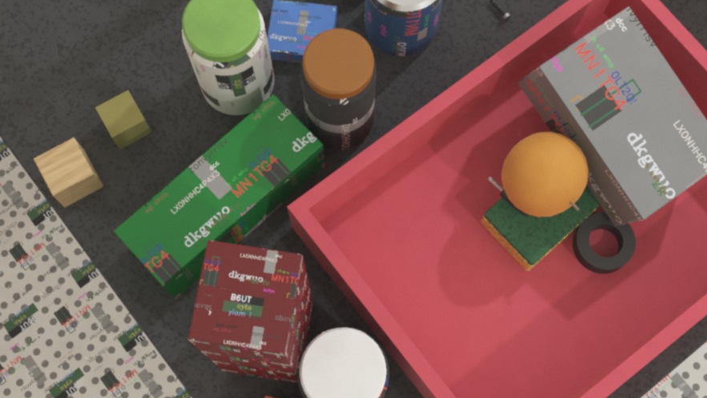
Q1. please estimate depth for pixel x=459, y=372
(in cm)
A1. 94.6 cm.

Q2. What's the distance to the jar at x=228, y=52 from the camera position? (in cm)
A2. 88.1 cm.

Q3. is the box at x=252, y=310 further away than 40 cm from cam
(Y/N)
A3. Y.

